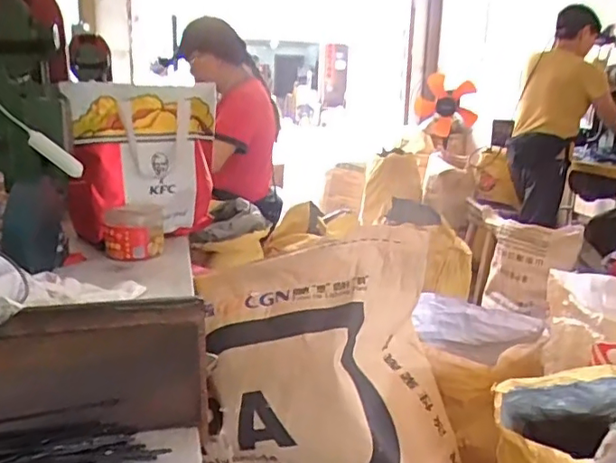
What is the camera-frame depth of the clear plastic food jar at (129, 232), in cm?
95.0
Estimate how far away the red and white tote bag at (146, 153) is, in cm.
102.4
